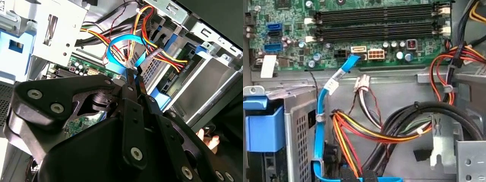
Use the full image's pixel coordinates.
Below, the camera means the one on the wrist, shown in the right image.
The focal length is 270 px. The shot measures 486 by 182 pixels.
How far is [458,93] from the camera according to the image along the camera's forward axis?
0.303m

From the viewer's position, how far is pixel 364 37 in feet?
1.029

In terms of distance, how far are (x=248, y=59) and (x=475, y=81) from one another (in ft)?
0.862

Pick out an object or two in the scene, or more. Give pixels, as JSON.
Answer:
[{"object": "looping blue data cable", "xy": [321, 134]}]

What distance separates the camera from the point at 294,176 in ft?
0.676

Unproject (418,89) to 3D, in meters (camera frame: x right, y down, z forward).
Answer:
(0.063, -0.002, 0.332)

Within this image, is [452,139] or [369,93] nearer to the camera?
[452,139]

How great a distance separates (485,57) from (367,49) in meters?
0.135

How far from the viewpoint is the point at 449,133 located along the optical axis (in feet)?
0.918

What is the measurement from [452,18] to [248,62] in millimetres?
253

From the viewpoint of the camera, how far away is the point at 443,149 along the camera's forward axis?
28.1cm

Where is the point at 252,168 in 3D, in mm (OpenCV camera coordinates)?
(-83, 57, 199)

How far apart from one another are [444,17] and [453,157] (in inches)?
5.96

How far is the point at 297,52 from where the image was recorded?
327 millimetres

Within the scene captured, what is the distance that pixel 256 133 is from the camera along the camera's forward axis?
19.3cm

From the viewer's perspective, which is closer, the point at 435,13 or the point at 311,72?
the point at 435,13

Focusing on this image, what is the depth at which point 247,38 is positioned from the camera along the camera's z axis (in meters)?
0.332

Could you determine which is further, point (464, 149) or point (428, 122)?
point (428, 122)
